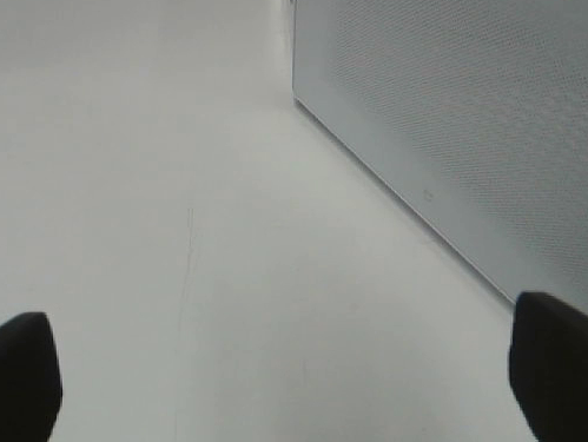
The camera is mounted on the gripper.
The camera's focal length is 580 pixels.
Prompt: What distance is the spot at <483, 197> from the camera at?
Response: Its depth is about 0.382 m.

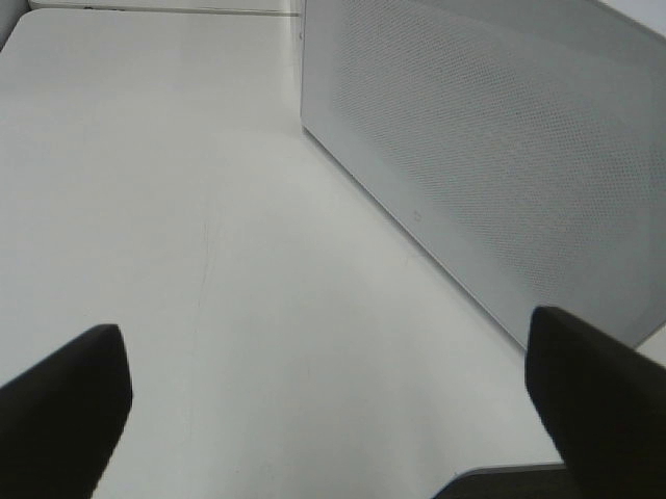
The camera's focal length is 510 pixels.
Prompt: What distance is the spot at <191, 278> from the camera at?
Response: Its depth is about 0.425 m.

